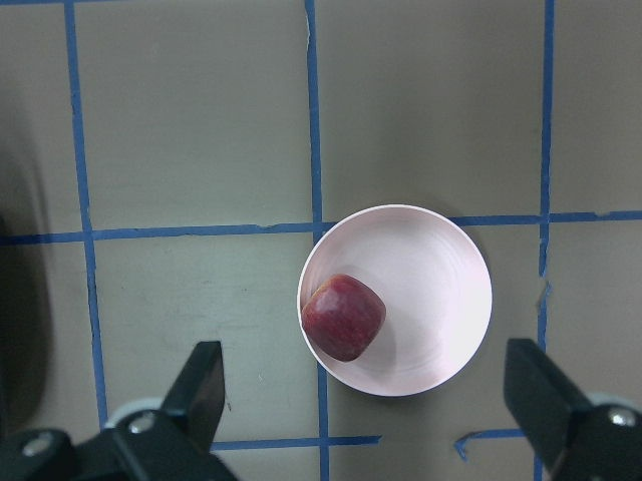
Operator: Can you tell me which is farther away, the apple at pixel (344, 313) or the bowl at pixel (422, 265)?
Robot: The bowl
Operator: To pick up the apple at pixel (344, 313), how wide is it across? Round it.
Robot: Roughly 0.07 m
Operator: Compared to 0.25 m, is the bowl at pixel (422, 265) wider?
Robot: No
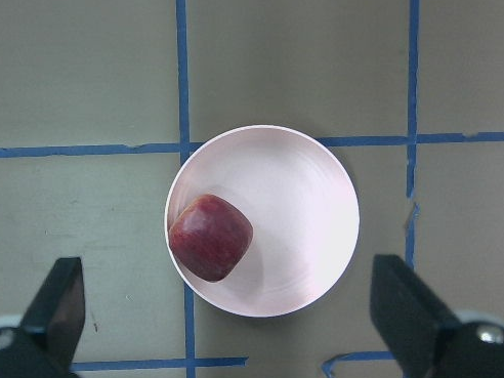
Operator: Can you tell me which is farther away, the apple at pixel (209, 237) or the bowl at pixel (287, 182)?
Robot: The bowl
